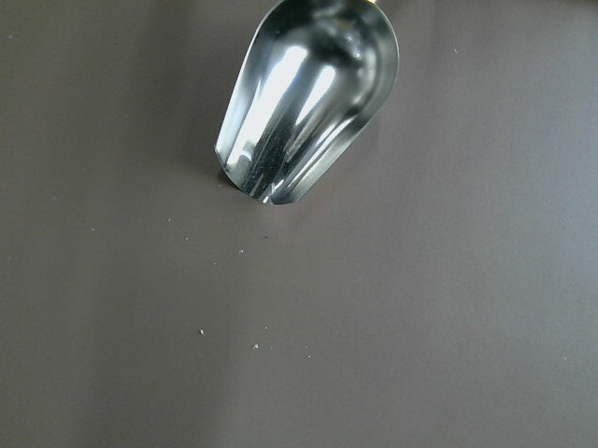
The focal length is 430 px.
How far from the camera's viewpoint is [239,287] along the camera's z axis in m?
0.31

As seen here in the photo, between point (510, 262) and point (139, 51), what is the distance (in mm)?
314

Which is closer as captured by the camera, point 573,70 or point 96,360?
point 96,360

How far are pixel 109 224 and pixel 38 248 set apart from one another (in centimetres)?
5.3

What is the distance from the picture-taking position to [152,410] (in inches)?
11.85

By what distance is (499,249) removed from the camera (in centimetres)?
31.6

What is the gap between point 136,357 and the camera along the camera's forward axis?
0.995ft

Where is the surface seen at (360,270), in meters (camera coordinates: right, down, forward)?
(0.043, 0.034, 0.312)

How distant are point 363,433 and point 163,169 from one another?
0.24m

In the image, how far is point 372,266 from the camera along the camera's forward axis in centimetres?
31.3

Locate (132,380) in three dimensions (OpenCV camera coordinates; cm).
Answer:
(-11.7, 11.1, 30.2)

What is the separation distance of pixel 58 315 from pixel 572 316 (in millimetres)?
369

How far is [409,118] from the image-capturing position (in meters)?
0.32

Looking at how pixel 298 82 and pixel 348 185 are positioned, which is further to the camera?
pixel 348 185

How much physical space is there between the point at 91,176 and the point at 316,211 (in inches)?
6.49

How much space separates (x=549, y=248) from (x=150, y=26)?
13.32 inches

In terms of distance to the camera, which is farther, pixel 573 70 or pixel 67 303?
pixel 573 70

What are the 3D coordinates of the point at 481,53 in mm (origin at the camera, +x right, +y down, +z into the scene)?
(137, -128, 327)

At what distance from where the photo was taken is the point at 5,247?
1.007ft

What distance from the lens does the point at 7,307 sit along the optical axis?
304mm

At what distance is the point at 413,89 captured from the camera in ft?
1.06
